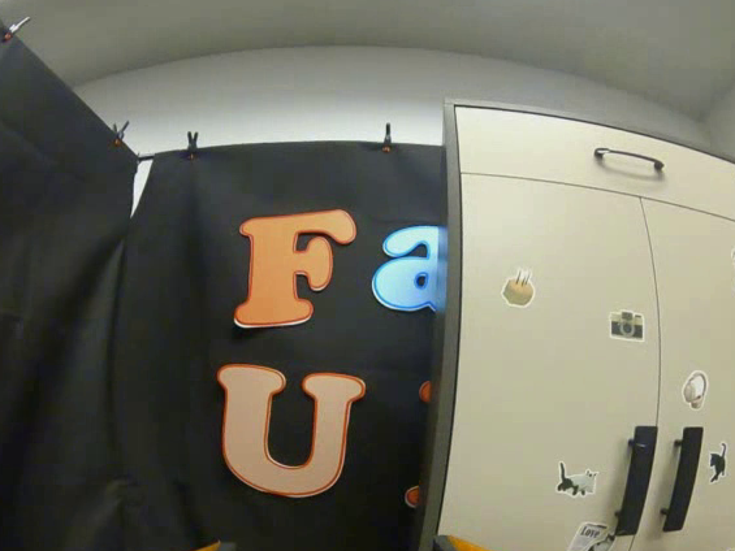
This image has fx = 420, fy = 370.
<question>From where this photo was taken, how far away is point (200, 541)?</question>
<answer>826 mm</answer>
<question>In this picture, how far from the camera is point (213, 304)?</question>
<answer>1040 mm</answer>
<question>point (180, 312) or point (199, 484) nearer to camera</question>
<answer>point (199, 484)</answer>
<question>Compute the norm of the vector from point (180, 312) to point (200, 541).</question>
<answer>722 mm</answer>
